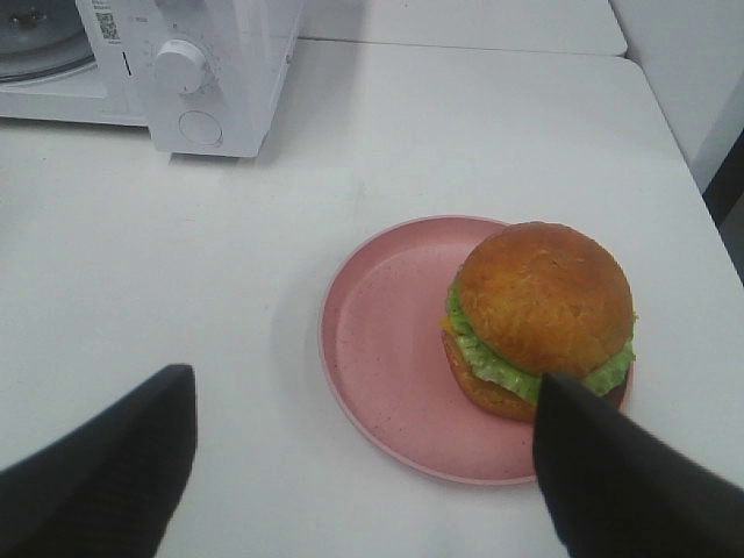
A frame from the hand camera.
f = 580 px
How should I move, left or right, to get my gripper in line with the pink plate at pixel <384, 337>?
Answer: right
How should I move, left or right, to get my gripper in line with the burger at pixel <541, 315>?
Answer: right
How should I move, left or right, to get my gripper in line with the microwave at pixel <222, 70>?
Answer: left
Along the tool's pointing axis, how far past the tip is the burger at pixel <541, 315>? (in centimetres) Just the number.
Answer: 18.3
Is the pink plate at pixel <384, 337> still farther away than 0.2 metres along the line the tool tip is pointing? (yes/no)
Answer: Yes.
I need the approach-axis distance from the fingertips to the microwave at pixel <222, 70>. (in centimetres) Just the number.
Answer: 36.9
